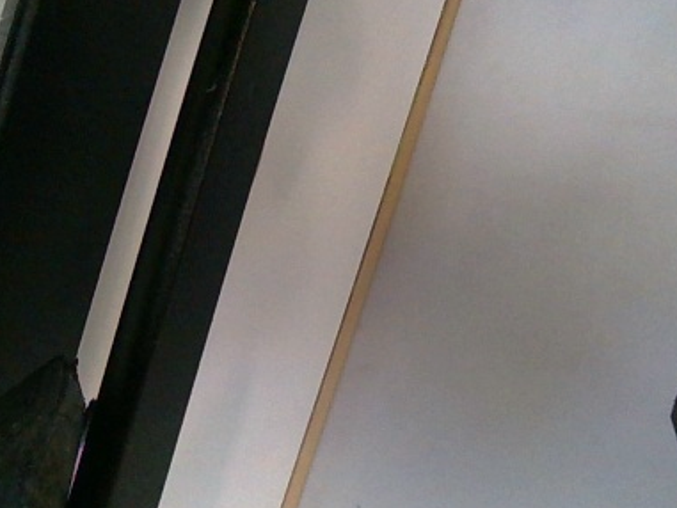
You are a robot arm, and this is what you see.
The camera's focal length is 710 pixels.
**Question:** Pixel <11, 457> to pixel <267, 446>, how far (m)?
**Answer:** 0.158 meters

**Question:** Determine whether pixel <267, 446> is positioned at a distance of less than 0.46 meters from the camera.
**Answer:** yes

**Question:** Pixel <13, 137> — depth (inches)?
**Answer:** 3.6 inches

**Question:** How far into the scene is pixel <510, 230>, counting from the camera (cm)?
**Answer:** 24.7 centimeters

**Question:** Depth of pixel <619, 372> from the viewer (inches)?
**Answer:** 9.0 inches

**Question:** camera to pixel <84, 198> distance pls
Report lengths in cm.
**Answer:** 10.2 centimeters

